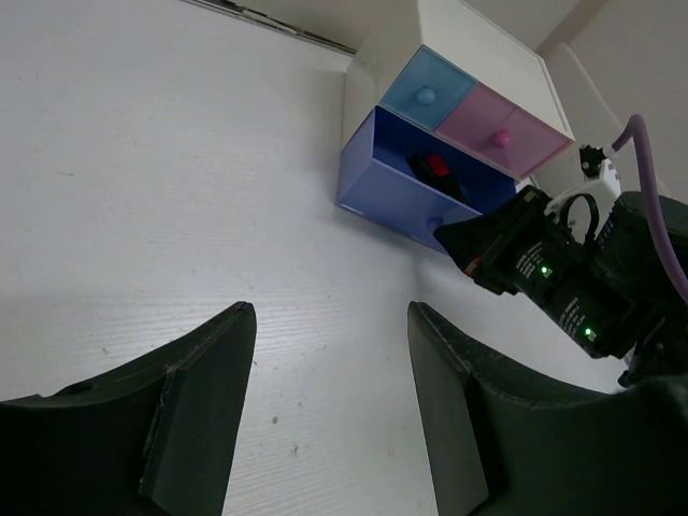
Any idea how far the spot at [125, 101] is from the distant drawer box located at [462, 108]?
The actual distance between the spot at [125, 101] and the distant drawer box located at [462, 108] is close to 13.3in.
Estimate the distance between the camera and the distant drawer box located at [462, 108].
In this image, the depth of the distant drawer box located at [462, 108] is roughly 17.9in.
Figure out whether the spot at [667, 256] or the spot at [469, 392] is nearer the camera.
Checking the spot at [469, 392] against the spot at [667, 256], the one with less depth is the spot at [469, 392].
Check if the spot at [614, 27] is closer to camera than the spot at [546, 243].
No.
How much distance separates the camera from the spot at [27, 108]?
In this image, the depth of the spot at [27, 108] is roughly 13.2in.
